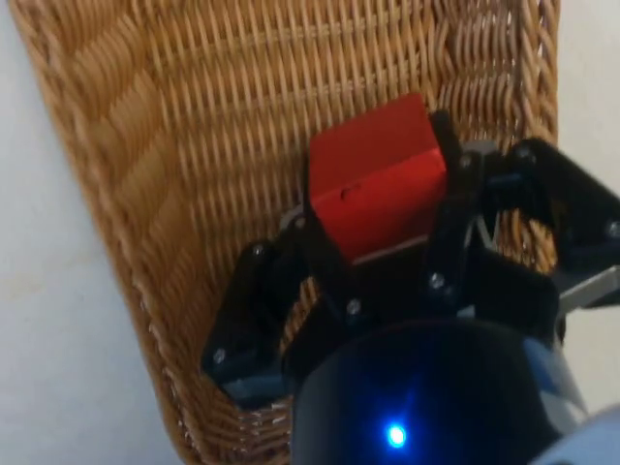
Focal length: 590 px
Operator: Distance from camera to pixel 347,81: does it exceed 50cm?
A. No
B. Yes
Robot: A
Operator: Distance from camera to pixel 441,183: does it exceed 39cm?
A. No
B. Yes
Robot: A
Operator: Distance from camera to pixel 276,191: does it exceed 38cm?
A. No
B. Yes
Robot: A
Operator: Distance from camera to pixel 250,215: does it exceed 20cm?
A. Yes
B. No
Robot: A
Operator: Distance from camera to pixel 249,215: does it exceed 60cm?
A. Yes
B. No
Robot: B
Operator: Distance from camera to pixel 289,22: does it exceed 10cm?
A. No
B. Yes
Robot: B
